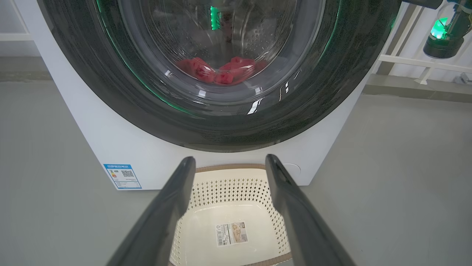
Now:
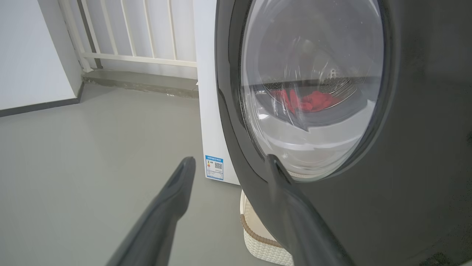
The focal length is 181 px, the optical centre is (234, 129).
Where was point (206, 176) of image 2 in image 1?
[117, 188]
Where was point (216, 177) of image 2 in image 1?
[131, 187]
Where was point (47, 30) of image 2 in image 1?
out of view
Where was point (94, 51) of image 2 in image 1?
out of view
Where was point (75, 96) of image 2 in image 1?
out of view
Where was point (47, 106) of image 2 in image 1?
out of view
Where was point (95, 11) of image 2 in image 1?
out of view
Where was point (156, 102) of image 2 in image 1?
[44, 95]
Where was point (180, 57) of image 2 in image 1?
hidden
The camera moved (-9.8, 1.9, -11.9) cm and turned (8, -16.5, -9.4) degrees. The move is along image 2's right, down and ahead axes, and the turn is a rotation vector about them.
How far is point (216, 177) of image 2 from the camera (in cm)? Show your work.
Match in image 1: (131, 187)
Lens distortion: small
With the camera's turn undone = (131, 187) rotated by (-8, 16.5, 9.4) degrees = (179, 195)
Disparity in x = 179 - 216 = -37 px
Pixels from centre = 179 - 234 = -55 px
Depth = (focal length * move right - pixels from centre * move ahead) / disparity = (181 * (-9.8) - (-55) * (-11.9)) / (-37) = (-1773.8 - 654.5) / (-37) = -2428.3 / (-37) = 65.6 cm
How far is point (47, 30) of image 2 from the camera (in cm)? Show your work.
Match in image 1: out of view, so can't triangulate
Depth: about 93.2 cm
